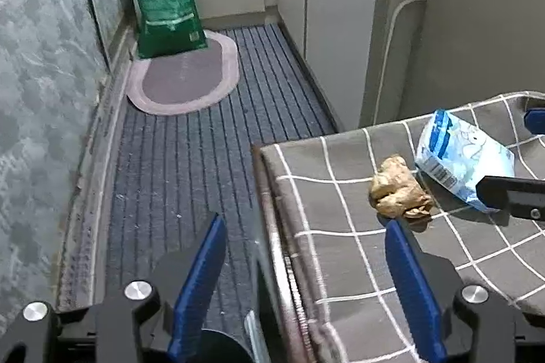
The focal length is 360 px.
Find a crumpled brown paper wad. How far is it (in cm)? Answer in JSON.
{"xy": [397, 195], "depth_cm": 21.8}
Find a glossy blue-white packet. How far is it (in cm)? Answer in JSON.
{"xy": [462, 160], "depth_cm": 23.2}
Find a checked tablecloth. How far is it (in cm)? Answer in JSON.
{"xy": [483, 270], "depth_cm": 18.7}
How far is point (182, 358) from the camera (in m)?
0.065
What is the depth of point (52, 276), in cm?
44.8
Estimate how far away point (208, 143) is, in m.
0.935
